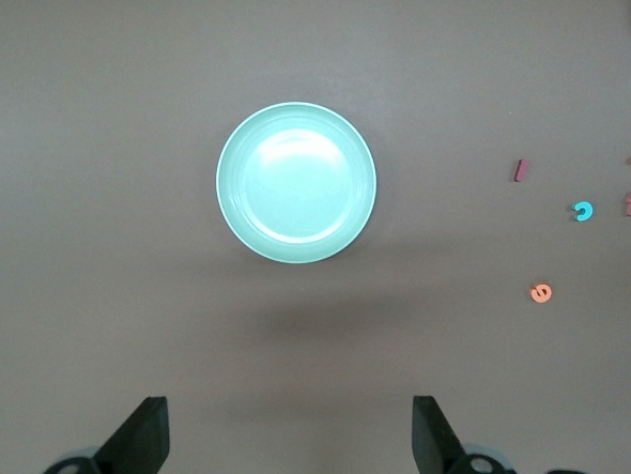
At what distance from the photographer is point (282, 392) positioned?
0.585 metres

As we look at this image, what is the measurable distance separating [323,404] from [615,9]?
62.4 centimetres

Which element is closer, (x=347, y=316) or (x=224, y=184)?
(x=224, y=184)

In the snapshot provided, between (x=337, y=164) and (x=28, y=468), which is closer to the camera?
(x=337, y=164)

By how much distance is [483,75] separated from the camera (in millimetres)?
511

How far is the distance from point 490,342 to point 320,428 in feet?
0.888

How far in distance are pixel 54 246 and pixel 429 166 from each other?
51.0cm

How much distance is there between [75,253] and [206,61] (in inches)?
12.14

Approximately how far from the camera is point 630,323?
55.7cm

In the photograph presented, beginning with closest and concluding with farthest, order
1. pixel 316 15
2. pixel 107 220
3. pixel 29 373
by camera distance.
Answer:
1. pixel 316 15
2. pixel 107 220
3. pixel 29 373

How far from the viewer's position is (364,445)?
0.596m

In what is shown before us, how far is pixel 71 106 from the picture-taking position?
1.731 ft

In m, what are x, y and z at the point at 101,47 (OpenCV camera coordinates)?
(-0.265, -0.234, 0.516)

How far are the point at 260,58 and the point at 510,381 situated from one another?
548 mm

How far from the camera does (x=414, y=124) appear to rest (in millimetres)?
522

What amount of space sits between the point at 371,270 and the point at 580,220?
27.9 cm

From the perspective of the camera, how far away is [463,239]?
0.544 meters

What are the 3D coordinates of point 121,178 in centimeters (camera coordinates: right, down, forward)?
(-25.3, -7.6, 54.1)

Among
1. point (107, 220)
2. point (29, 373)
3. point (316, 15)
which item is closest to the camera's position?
point (316, 15)

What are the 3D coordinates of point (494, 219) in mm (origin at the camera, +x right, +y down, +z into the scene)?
(234, -22, 539)

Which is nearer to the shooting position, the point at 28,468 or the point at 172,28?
the point at 172,28

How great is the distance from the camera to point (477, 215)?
0.539 metres

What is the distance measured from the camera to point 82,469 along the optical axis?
0.334ft
